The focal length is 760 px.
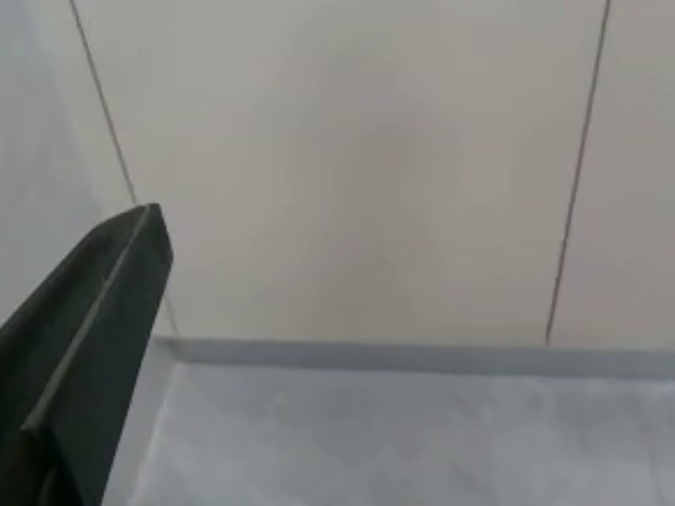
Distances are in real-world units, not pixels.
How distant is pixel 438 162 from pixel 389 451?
0.342 metres

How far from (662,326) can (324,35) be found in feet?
1.434

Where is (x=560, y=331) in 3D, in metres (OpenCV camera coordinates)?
(0.222, 0.078, 0.738)

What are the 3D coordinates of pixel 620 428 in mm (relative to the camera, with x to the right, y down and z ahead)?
(311, 193, 808)

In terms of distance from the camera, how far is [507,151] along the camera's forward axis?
597 mm

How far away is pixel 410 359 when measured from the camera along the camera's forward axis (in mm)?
867

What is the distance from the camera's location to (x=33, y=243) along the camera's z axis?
58.8 cm

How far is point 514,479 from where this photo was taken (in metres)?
0.770

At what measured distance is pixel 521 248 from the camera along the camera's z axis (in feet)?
2.190

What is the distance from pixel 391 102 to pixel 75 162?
26.8cm

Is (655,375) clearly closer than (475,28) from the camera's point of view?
No

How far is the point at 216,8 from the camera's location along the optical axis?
54.2 cm

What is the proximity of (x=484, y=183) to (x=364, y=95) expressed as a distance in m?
0.127

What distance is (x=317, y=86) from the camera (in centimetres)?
57.5

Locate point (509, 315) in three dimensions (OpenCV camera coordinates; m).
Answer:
(0.168, 0.061, 0.728)

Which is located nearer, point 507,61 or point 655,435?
point 507,61

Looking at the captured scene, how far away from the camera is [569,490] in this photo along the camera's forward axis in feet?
2.487

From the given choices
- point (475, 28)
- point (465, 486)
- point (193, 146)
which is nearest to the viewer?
point (475, 28)

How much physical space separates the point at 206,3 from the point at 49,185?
0.627 feet

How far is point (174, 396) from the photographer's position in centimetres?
85.4

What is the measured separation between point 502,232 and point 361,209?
0.412ft

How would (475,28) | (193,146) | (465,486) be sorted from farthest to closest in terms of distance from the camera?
(465,486) > (193,146) > (475,28)

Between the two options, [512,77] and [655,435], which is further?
[655,435]
